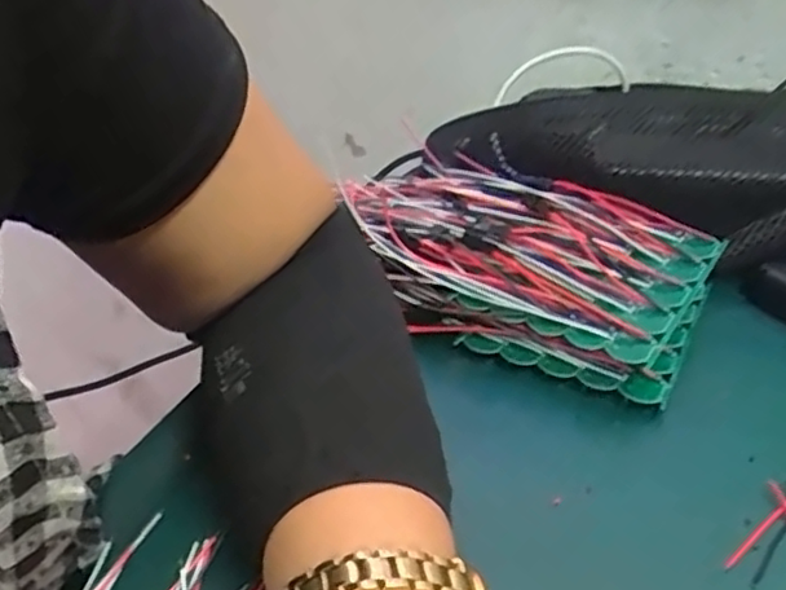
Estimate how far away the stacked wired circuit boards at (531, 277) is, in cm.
39.7
